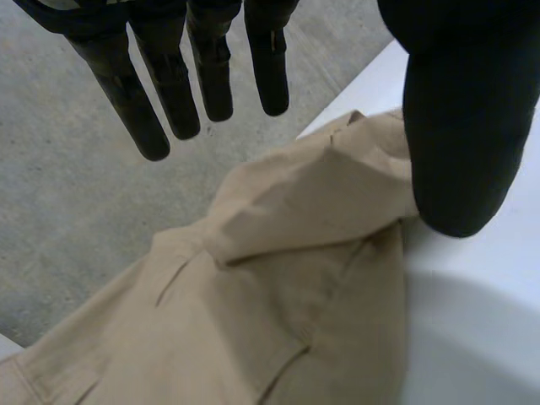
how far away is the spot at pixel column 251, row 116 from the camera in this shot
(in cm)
49.4 cm.
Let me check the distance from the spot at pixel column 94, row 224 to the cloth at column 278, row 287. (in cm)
35.2 cm.
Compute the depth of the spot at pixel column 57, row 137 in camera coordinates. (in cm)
40.4 cm.
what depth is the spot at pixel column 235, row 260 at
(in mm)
191 mm.
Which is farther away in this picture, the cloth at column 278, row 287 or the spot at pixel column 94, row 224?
The spot at pixel column 94, row 224.
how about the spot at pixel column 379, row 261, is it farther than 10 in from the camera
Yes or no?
No.
